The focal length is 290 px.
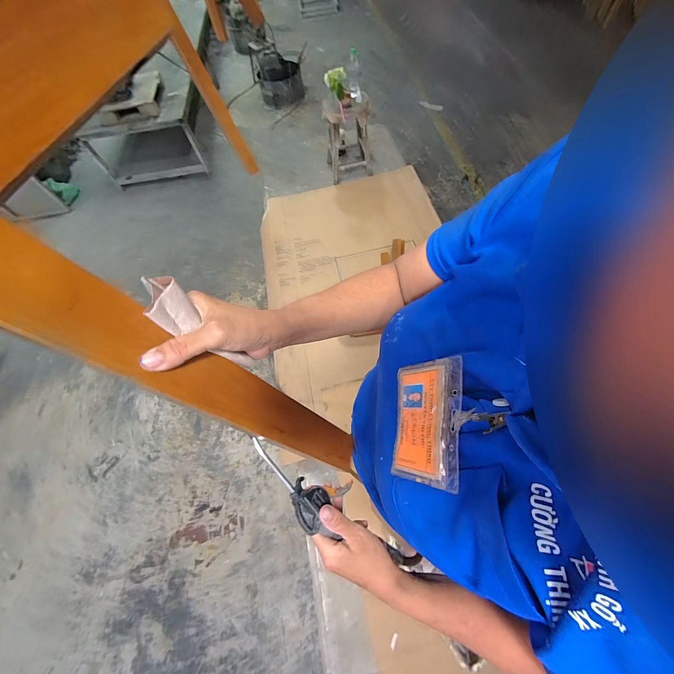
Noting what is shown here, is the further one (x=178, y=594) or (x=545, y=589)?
(x=178, y=594)

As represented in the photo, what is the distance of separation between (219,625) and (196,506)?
1.988 ft

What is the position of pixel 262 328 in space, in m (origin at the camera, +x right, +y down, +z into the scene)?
(-0.068, -0.008, 0.267)

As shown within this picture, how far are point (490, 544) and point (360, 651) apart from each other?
49.54 inches

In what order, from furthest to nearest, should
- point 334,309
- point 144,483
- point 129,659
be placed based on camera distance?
1. point 144,483
2. point 129,659
3. point 334,309

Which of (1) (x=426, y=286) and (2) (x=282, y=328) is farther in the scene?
(1) (x=426, y=286)

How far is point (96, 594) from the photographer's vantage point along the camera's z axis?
1.659m

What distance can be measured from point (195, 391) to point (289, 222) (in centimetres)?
193.3

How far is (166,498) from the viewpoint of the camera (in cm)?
188.7

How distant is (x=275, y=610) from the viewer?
1.590 m

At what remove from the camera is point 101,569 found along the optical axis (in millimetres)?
1728

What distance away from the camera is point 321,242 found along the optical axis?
1.901 meters

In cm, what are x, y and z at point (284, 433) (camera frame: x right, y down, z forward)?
(-5.6, 10.4, 31.0)

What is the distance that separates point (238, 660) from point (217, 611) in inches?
9.43

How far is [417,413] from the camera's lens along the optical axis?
0.264 metres

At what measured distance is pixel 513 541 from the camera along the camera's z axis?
185 mm

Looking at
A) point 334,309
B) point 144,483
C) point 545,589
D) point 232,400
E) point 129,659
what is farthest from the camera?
point 144,483

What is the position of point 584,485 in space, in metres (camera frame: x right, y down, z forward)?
(0.161, 0.096, 0.189)

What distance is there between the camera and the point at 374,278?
0.363 meters

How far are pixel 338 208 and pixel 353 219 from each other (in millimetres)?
155

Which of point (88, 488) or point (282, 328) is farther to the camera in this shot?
point (88, 488)

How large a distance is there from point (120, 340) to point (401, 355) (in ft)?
0.787

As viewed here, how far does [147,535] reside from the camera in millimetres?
1793
